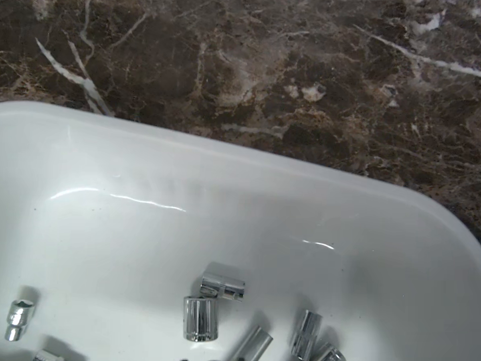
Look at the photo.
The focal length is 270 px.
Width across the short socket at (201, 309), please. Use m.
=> 0.020 m
